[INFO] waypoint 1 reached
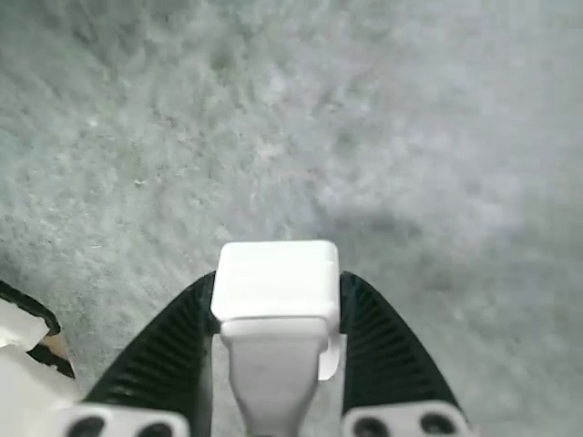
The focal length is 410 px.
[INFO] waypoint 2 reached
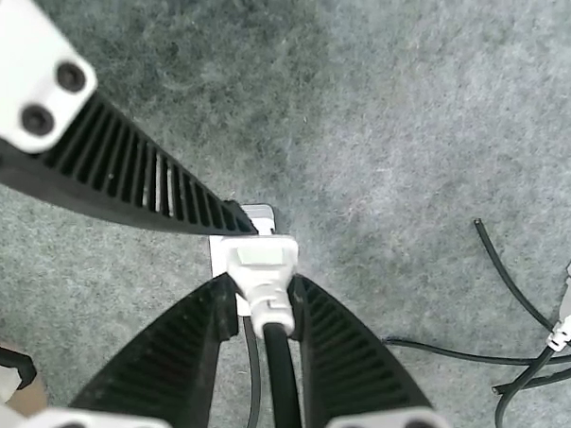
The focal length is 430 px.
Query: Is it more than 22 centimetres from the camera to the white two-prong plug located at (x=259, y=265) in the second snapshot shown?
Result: no
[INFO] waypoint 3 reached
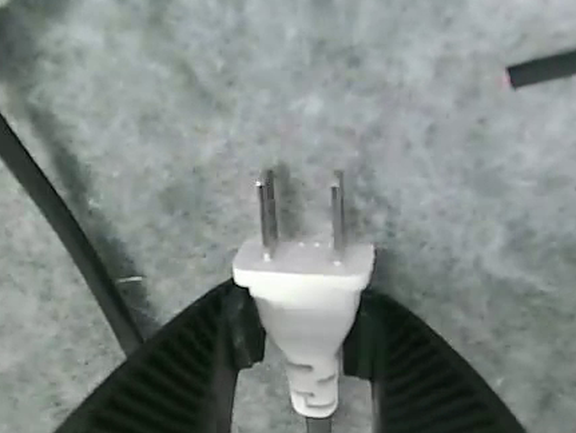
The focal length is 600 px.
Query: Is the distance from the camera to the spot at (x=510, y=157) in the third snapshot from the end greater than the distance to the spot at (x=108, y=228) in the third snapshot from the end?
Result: no
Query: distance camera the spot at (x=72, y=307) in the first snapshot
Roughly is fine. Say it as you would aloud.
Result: twenty-one centimetres
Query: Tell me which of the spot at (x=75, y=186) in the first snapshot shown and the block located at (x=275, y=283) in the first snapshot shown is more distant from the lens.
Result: the spot at (x=75, y=186) in the first snapshot shown
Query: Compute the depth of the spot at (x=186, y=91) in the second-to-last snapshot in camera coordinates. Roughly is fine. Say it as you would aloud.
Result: eighteen centimetres
